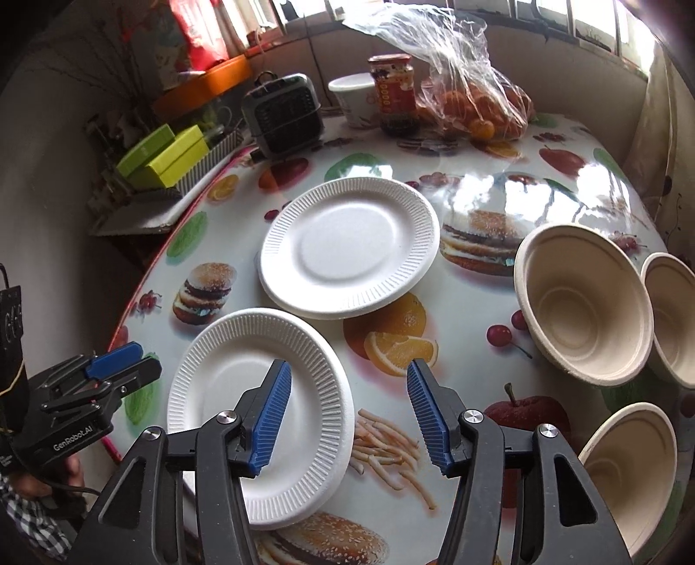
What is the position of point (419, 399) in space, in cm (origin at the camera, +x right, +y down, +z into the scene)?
(2.5, 3.6, 8.5)

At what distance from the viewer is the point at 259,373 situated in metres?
0.199

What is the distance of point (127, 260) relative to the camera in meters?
0.843

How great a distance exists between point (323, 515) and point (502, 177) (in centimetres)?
38.5

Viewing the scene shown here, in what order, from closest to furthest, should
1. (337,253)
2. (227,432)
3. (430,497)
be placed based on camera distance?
(227,432) → (430,497) → (337,253)

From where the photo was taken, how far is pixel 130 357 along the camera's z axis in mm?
174

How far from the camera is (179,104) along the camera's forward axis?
451mm

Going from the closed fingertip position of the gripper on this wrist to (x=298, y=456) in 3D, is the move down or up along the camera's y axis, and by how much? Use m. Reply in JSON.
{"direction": "down", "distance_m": 0.074}

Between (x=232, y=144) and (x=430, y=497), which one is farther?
(x=232, y=144)

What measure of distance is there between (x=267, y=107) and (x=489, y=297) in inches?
15.13

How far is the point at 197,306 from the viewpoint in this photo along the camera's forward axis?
268 mm

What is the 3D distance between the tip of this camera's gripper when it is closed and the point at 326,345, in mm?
54

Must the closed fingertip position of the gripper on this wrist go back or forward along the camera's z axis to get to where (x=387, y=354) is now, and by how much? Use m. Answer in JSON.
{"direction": "forward", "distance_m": 0.063}

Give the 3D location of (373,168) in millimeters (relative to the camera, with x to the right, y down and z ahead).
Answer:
(35, -166, 322)

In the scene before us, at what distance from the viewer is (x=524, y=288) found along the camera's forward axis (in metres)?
0.139

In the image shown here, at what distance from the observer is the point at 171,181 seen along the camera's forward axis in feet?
1.479

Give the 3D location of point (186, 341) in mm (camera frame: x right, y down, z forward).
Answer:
(-171, 49, 246)

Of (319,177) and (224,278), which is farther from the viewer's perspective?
(319,177)

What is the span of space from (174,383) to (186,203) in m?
0.407

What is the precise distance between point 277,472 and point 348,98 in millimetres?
497

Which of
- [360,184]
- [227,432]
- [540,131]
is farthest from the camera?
[540,131]

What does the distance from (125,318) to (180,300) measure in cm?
13.3

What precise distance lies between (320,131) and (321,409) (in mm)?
419

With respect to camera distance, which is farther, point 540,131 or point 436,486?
point 540,131

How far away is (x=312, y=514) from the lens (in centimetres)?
13.9

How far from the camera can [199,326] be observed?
0.252 meters

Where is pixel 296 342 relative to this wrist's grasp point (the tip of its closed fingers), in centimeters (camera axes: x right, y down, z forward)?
(-3.7, -0.3, 6.0)
